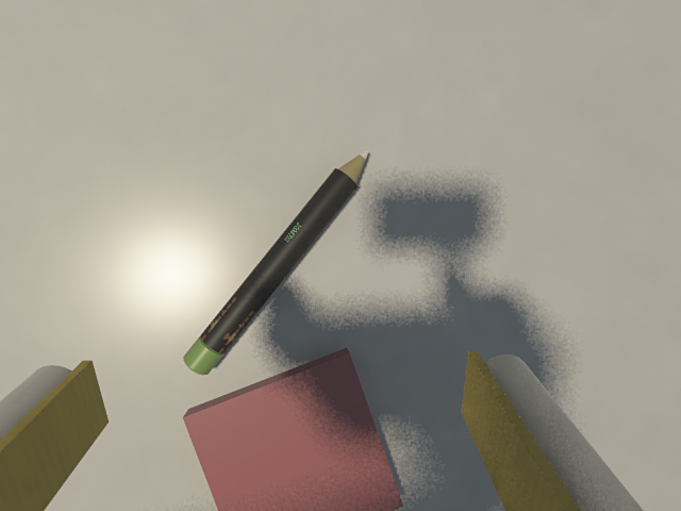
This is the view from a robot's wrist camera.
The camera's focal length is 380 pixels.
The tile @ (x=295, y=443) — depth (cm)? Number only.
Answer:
18.4
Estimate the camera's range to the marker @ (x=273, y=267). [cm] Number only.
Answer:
17.7
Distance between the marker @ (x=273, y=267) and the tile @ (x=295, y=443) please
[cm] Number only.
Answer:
8.7
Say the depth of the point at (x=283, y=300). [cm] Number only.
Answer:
19.2
